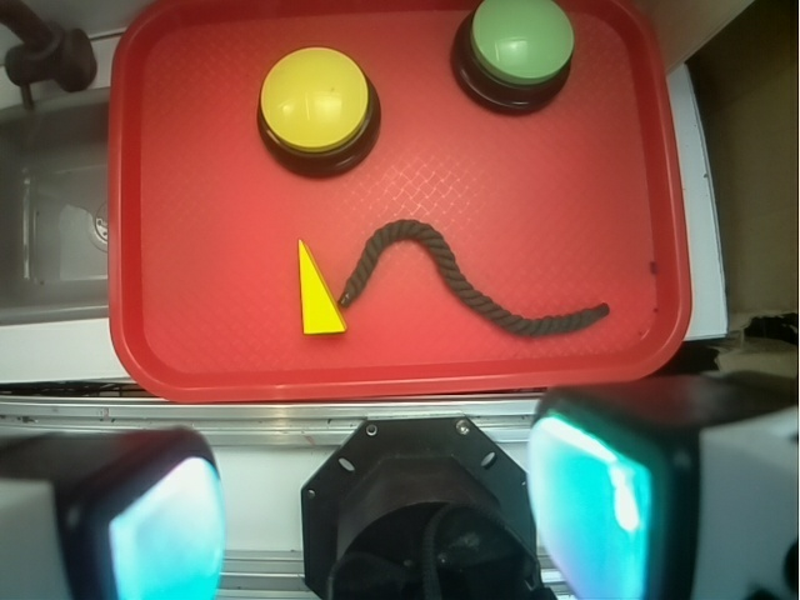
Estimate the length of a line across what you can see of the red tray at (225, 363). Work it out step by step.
Actual size ≈ 41.4 cm
Edges: (109, 201), (680, 201)
Size in pixels = 680 − 109 = 571 px
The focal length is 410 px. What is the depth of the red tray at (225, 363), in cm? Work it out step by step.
Distance from the camera = focal length × actual size / size in pixels = 410 × 41.4 / 571 = 29.7 cm
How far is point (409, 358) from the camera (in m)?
0.296
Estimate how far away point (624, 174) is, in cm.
29.8
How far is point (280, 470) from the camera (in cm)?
29.0
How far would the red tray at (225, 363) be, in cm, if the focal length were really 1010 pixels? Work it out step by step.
Distance from the camera = focal length × actual size / size in pixels = 1010 × 41.4 / 571 = 73.2 cm
